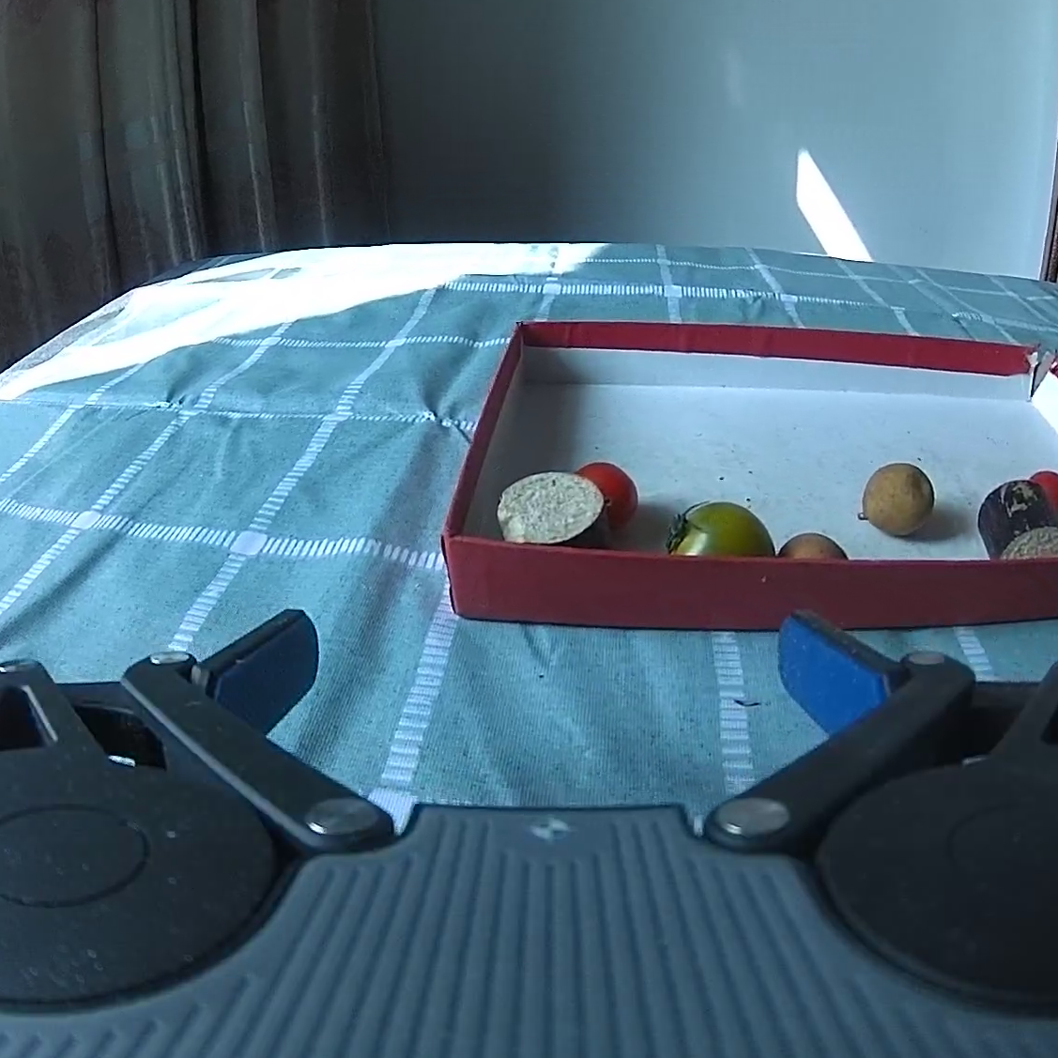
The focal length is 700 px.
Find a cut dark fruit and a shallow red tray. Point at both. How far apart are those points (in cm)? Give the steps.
Cut dark fruit: pixel (553, 510), depth ≈ 21.9 cm
Shallow red tray: pixel (758, 592), depth ≈ 20.0 cm
Gap across the image ≈ 6.6 cm
Depth gap = 21.9 - 20.0 = 1.9 cm
Straight-line distance = sqrt(gap across the image^2 + depth gap^2) = sqrt(6.6^2 + 1.9^2) = 6.9 cm
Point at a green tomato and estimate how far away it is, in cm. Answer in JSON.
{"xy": [722, 529], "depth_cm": 21.0}
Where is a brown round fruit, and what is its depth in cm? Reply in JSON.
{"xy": [898, 498], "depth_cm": 24.1}
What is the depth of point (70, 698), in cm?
7.9
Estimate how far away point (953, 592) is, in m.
0.194
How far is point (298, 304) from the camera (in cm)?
50.7
